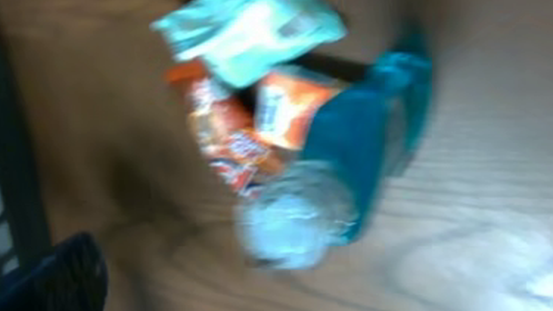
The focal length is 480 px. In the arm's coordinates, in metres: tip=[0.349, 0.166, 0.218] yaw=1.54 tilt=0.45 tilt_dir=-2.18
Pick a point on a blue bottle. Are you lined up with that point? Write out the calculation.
Blue bottle: pixel (305, 217)
Where the gripper would land: (472, 79)
Gap right in the image ≈ -0.034 m
Gap up in the image ≈ -0.023 m
Image right, in the arm's axes = (cos(yaw), sin(yaw)) = (cos(1.54), sin(1.54)) = (0.031, 1.000)
Image up, in the arm's axes = (-sin(yaw), cos(yaw)) = (-1.000, 0.031)
Move = gap right · image right + gap up · image up = -0.034 · (0.031, 1.000) + (-0.023) · (-1.000, 0.031) = (0.022, -0.035) m
Goal = tip + move = (0.349, 0.166) + (0.022, -0.035) = (0.371, 0.131) m
Distance to move = √(0.022² + (-0.035)²) = 0.041 m
Lined up (within 0.02 m)? 0.041 ≥ 0.02, so no
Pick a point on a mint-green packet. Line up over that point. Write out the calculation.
Mint-green packet: pixel (251, 25)
Where the gripper would land: (472, 79)
Gap right in the image ≈ -0.136 m
Gap up in the image ≈ 0.032 m
Image right, in the arm's axes = (cos(yaw), sin(yaw)) = (cos(1.54), sin(1.54)) = (0.031, 1.000)
Image up, in the arm's axes = (-sin(yaw), cos(yaw)) = (-1.000, 0.031)
Move = gap right · image right + gap up · image up = -0.136 · (0.031, 1.000) + 0.032 · (-1.000, 0.031) = (-0.036, -0.135) m
Goal = tip + move = (0.349, 0.166) + (-0.036, -0.135) = (0.313, 0.031) m
Distance to move = √((-0.036)² + (-0.135)²) = 0.140 m
Lined up before moving (within 0.02 m)? 0.140 ≥ 0.02, so no
